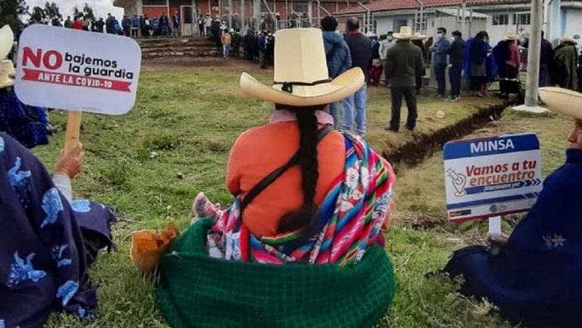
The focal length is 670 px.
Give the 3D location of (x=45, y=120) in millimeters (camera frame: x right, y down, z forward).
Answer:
(-3044, -542, 8190)

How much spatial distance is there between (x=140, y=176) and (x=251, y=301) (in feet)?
15.0

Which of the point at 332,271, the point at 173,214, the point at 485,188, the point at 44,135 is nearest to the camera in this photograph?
the point at 332,271

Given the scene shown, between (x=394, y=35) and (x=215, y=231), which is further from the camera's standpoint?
(x=394, y=35)

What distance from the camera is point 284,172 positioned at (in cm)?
278

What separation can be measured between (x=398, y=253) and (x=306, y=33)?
1893 millimetres

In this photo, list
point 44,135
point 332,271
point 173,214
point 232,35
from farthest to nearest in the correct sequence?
point 232,35 → point 44,135 → point 173,214 → point 332,271

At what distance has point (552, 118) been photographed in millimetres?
11880

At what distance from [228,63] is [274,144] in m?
21.1

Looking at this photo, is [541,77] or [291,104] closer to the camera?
[291,104]

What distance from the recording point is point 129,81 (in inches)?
129

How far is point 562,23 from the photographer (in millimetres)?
24544

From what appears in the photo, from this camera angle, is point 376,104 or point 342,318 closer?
point 342,318

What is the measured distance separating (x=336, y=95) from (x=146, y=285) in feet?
4.31

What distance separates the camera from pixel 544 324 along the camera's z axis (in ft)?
10.0

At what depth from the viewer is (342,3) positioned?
4442 centimetres

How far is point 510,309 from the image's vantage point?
10.4ft

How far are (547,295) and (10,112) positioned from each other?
19.2 feet

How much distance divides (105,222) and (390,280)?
5.24 ft

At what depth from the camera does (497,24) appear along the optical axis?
81.8ft

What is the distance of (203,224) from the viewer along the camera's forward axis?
3222 mm

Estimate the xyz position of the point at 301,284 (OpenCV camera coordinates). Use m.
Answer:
(0.04, 0.49, 2.77)

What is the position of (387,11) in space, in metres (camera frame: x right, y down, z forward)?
(4.18, -6.57, 28.77)
